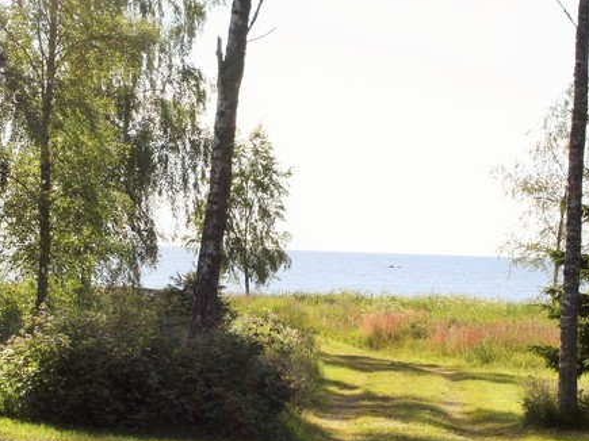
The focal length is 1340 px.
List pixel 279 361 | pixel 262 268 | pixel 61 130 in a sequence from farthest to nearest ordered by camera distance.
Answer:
1. pixel 262 268
2. pixel 61 130
3. pixel 279 361

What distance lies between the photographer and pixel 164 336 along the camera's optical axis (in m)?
16.4

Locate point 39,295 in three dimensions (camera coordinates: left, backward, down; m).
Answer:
(5.25, -27.50, 1.55)

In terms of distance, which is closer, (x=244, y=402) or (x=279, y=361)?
(x=244, y=402)

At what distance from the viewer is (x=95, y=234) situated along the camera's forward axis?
2900 cm

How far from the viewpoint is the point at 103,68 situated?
27.7 meters

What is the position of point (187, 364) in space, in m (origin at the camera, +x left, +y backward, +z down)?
(1.28, -16.01, 1.73)

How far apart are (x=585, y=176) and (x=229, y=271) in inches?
905

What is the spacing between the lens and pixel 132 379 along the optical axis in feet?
51.2

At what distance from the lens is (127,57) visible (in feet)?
91.8

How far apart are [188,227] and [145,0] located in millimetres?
6283

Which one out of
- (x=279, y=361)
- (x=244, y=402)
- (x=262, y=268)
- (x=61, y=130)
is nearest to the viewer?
(x=244, y=402)

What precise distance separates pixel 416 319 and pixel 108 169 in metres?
10.3

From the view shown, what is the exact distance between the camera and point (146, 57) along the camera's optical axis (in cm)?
3084

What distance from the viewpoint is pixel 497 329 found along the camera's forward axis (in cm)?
3296

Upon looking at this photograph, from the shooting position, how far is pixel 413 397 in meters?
23.3

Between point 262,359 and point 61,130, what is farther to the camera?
point 61,130

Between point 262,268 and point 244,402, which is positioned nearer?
point 244,402

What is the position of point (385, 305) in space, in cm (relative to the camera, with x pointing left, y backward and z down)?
(-315, -4670, 295)

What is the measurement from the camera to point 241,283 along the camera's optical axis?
5090cm

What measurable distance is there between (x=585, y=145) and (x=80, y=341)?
8.79 m

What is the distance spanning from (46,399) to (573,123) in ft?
29.2

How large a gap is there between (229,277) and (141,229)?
1249 centimetres
